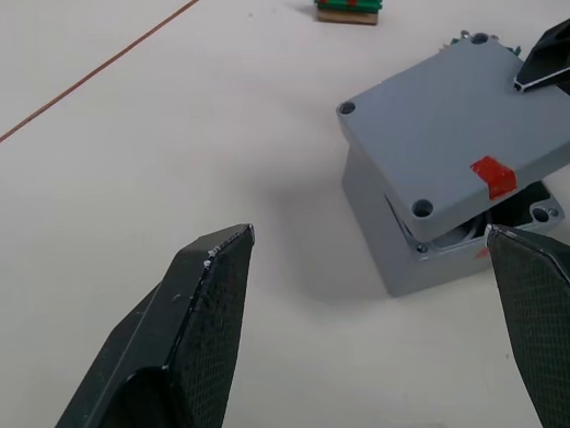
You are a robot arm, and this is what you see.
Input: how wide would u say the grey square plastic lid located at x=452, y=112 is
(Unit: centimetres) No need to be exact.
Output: It's about 7 centimetres across.
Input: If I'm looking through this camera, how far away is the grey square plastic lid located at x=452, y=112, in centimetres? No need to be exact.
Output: 16 centimetres.
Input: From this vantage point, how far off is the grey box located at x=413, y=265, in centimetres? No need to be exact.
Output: Somewhere near 17 centimetres.
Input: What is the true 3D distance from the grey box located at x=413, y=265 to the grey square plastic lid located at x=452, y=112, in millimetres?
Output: About 61 millimetres, straight-line.
